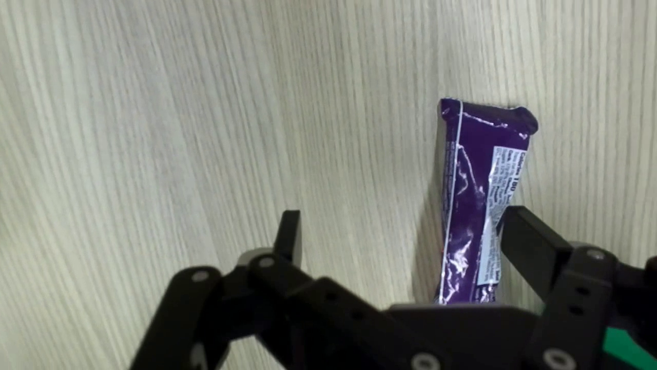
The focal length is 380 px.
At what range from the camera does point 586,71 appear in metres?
0.192

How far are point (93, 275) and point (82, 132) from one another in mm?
89

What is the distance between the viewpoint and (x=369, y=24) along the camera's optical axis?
0.190 meters

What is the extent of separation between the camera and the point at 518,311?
9.5 cm

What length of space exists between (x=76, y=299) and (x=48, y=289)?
0.72 inches

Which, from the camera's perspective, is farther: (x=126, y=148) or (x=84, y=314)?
(x=84, y=314)

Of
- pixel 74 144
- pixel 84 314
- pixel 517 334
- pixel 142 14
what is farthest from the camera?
pixel 84 314

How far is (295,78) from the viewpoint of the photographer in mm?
199

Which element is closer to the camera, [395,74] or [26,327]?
[395,74]

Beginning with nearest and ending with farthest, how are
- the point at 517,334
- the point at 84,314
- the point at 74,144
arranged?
1. the point at 517,334
2. the point at 74,144
3. the point at 84,314

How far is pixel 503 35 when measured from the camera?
0.189m

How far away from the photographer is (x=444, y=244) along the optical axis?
0.203 metres

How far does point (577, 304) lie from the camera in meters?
0.087

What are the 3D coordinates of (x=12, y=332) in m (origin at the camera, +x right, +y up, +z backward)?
(-0.211, -0.097, -0.249)

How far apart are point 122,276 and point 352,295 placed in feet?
0.648

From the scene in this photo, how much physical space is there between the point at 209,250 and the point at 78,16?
0.142 metres

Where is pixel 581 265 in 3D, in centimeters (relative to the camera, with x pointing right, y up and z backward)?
(7.2, -2.3, -10.8)

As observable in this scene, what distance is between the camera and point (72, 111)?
8.19 inches

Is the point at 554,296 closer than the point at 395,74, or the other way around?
the point at 554,296

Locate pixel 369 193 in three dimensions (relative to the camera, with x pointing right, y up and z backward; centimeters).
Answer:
(2.2, -0.5, -21.4)

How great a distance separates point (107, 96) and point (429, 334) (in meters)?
0.205

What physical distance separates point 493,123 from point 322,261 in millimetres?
121

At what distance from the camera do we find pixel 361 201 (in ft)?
0.705
